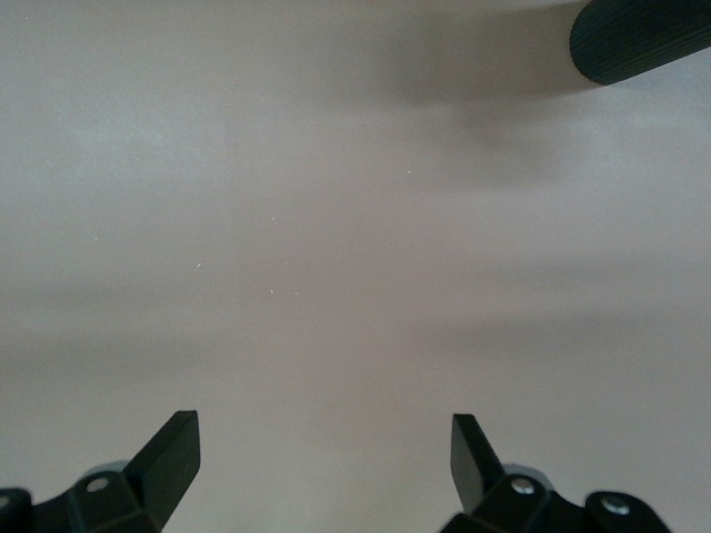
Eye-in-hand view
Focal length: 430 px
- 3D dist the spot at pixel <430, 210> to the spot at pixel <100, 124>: 40.6 centimeters
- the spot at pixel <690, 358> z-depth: 55.9 centimeters
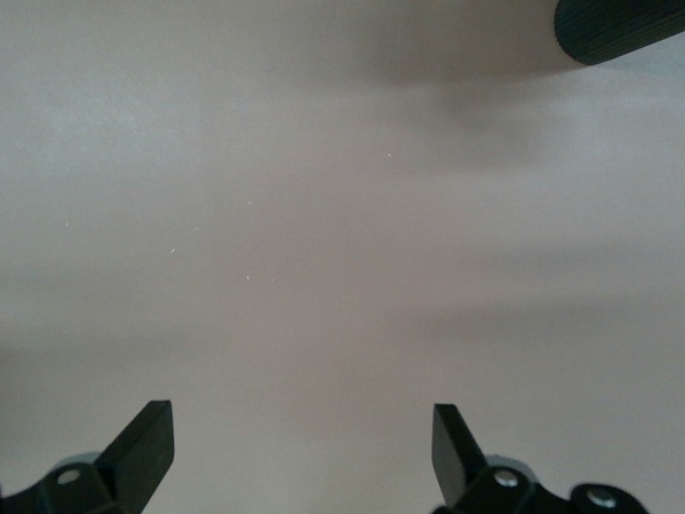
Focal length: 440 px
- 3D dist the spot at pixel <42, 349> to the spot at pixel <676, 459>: 84.5 centimeters
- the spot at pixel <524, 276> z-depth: 54.6 centimeters
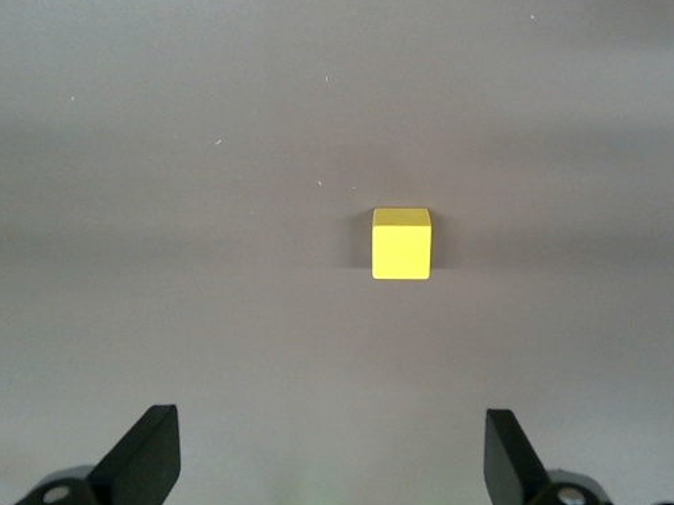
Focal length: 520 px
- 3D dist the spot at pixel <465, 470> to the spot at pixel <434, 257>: 26.9 centimeters
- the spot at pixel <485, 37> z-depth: 41.0 centimeters
